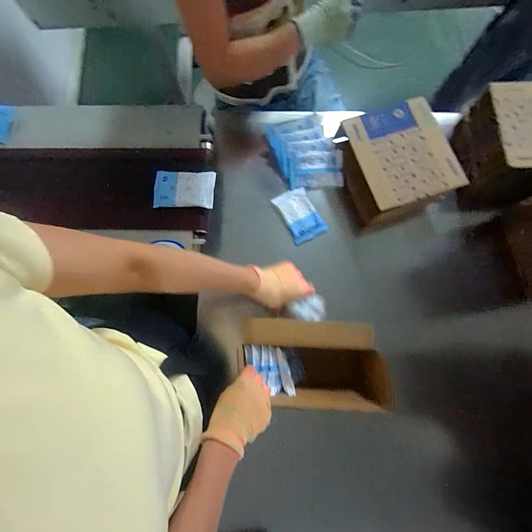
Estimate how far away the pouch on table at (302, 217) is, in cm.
68.1
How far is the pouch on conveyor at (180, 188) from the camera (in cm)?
61.3
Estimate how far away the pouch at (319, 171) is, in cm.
69.9
